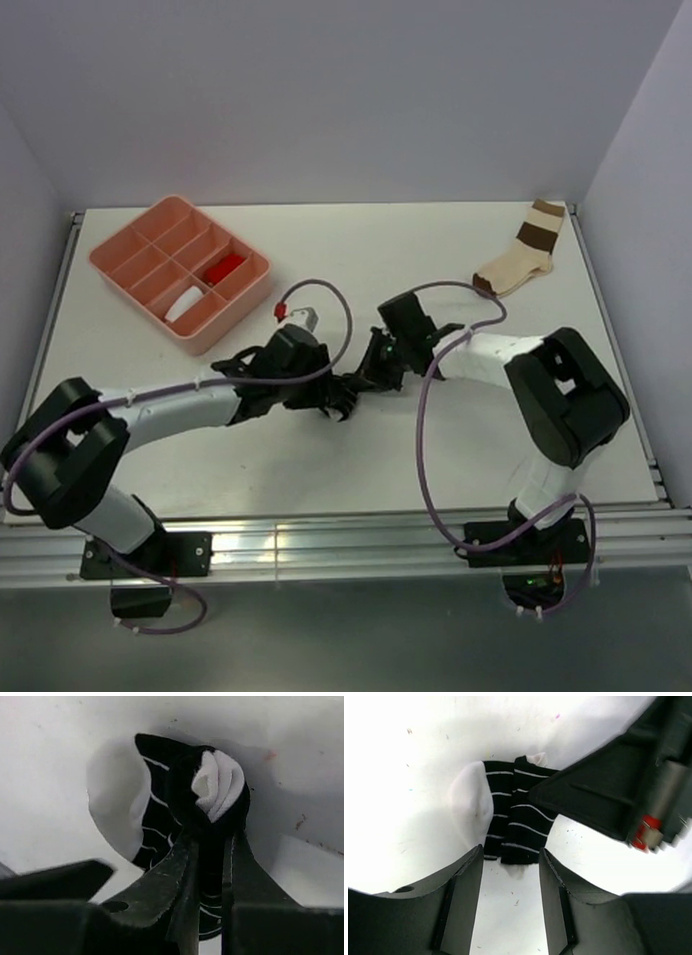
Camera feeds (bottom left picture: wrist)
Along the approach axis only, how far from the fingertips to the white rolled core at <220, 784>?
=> Along the gripper's pointing direction, the white rolled core at <220, 784> lies ahead of the fingertips by 0.007 meters.
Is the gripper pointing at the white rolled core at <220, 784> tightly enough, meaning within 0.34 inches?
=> No
